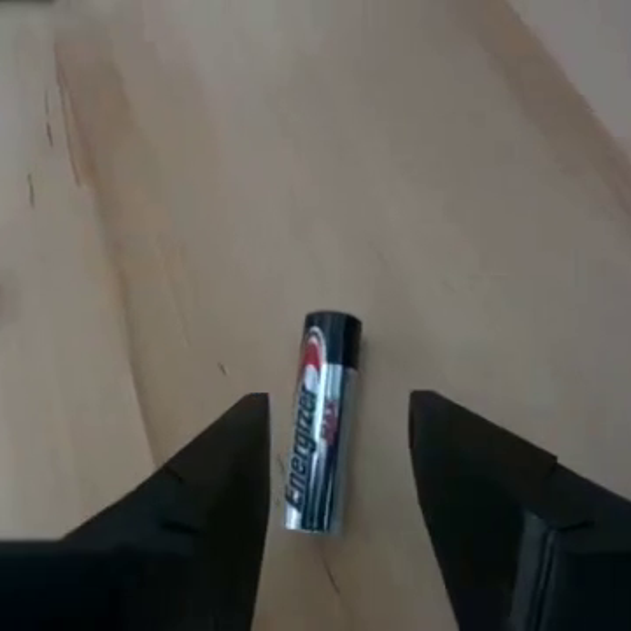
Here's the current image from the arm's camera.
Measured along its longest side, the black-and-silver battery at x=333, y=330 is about 5 cm.
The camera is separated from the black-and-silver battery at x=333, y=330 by 13 cm.
